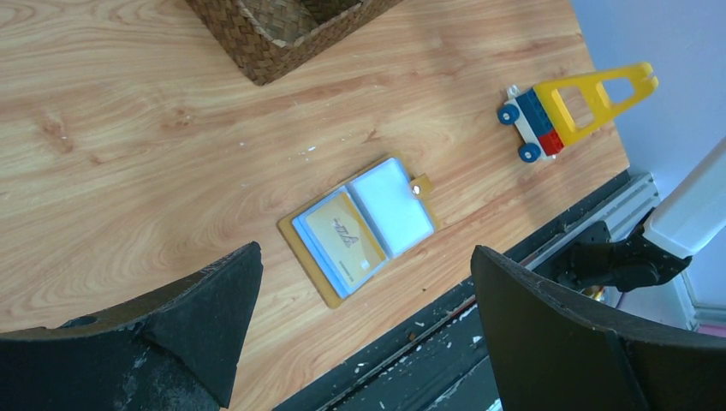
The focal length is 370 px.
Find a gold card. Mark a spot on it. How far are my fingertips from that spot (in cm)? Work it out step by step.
Where the fingertips would meet: pixel (366, 252), depth: about 14.9 cm
Gold card: pixel (336, 223), depth: about 37.6 cm
Forward = object depth - fingertip depth = 37.6 - 14.9 = 22.7 cm
Right of the fingertips: about -3.2 cm
Down from the fingertips: about -0.3 cm
Straight-line distance = sqrt(forward^2 + right^2 + down^2) = sqrt(22.7^2 + (-3.2)^2 + (-0.3)^2) = 22.9 cm
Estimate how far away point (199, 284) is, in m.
0.098
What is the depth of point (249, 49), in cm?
32.5
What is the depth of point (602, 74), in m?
0.426
